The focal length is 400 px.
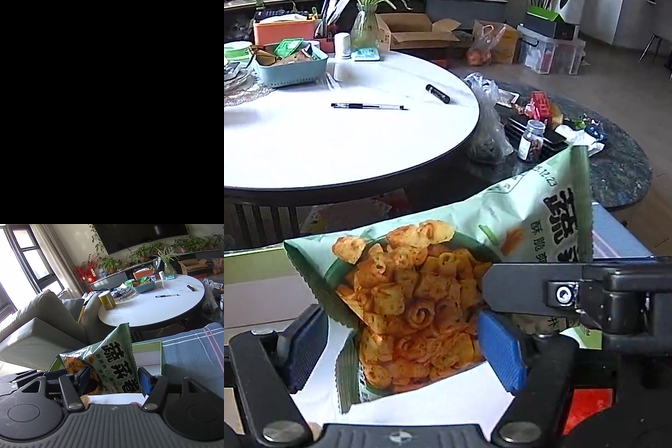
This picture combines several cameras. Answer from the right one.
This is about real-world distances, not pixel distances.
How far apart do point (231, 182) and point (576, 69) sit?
2733mm

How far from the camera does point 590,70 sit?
2932 millimetres

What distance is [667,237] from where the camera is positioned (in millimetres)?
1441

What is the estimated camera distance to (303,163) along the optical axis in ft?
1.913

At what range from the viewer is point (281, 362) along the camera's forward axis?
9.4 centimetres

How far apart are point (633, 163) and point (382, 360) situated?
99.2cm

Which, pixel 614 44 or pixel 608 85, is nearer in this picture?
pixel 608 85

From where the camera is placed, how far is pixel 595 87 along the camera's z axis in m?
2.629

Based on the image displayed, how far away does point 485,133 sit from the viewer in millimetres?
822

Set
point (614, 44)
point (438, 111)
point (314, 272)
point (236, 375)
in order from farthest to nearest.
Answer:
point (614, 44)
point (438, 111)
point (314, 272)
point (236, 375)

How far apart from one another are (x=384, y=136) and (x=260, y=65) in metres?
0.371

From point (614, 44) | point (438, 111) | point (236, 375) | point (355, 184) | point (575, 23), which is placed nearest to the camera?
point (236, 375)

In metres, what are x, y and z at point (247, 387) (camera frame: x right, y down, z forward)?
(-0.039, 0.033, 0.069)

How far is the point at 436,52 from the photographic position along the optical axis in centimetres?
219.2

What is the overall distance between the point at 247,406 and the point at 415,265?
0.248 ft

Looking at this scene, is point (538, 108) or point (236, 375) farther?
point (538, 108)

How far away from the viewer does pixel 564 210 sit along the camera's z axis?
16.5cm

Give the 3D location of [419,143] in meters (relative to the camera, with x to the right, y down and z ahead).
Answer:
(-0.047, -0.136, 0.677)

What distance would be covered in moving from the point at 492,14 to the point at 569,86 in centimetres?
71.0

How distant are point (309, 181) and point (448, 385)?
0.400 meters

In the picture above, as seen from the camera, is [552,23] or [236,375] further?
[552,23]

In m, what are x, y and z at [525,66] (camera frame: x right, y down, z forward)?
(0.548, -1.058, 2.581)

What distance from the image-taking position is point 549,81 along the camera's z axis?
8.045ft
